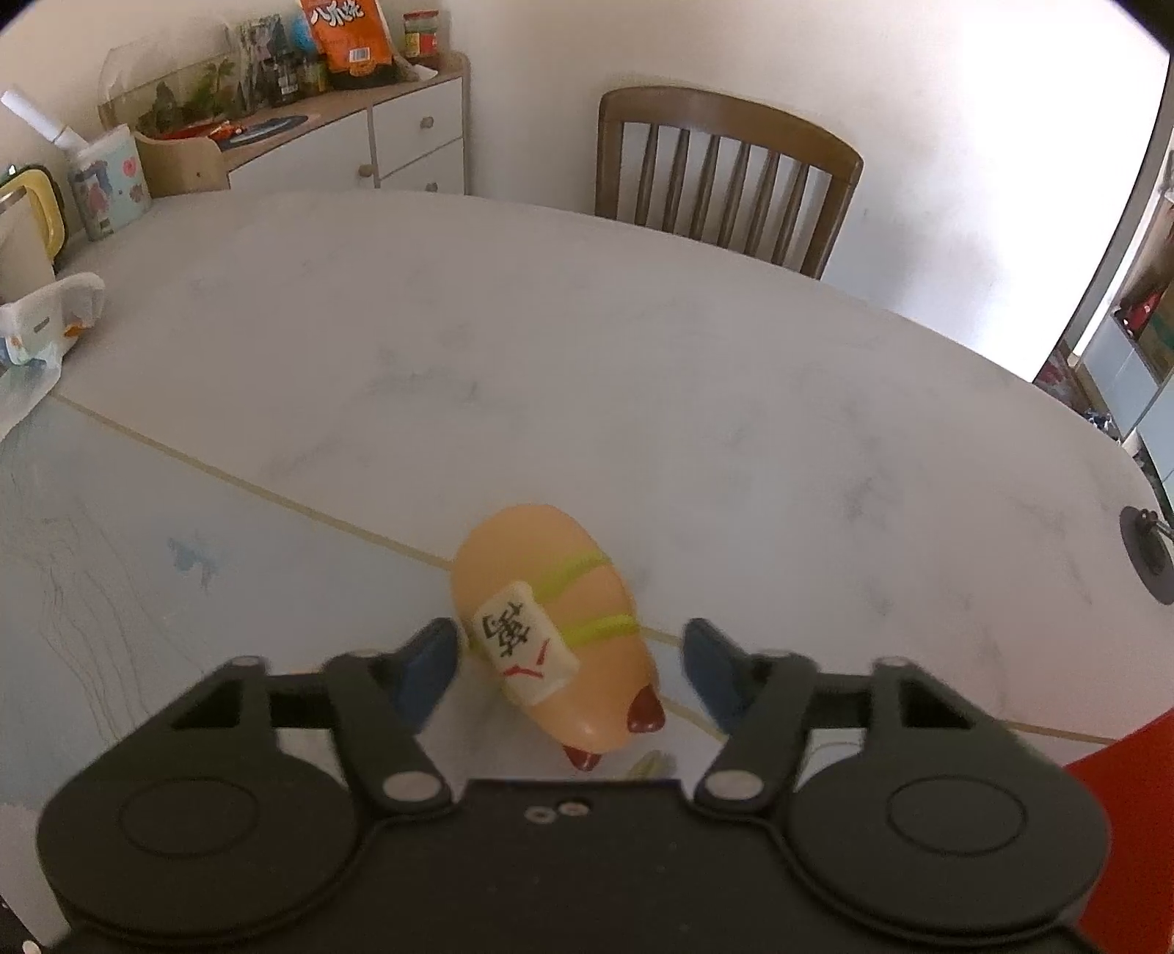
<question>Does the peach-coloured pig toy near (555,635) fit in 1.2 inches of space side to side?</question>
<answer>no</answer>
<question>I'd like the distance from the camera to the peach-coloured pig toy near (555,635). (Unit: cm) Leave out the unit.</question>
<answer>13.3</answer>
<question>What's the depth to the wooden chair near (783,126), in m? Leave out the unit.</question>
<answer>0.698</answer>
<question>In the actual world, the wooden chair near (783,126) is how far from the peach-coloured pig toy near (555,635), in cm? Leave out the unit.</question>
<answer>93.1</answer>
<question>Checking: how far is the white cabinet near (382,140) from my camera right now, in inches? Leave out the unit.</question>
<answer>27.3</answer>
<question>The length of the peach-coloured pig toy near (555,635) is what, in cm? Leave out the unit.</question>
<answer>7.2</answer>
